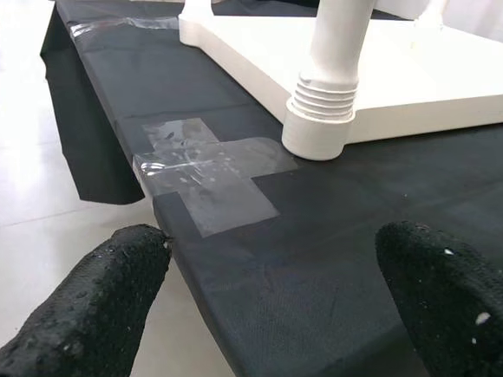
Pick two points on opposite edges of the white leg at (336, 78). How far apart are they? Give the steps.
Actual size ≈ 4.4 cm
Edges: (300, 72), (358, 82)
Size in the image = √((358 − 300)² + (82 − 72)²) = 59 px
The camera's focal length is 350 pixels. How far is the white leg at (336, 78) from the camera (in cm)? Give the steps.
Depth = focal length × actual size / size in the image = 350 × 4.4 / 59 = 26.1 cm
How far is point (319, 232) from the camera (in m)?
0.22
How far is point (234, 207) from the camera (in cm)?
23.2
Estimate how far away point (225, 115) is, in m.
0.35
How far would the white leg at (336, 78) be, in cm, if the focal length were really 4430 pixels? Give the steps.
Depth = focal length × actual size / size in the image = 4430 × 4.4 / 59 = 330.4 cm
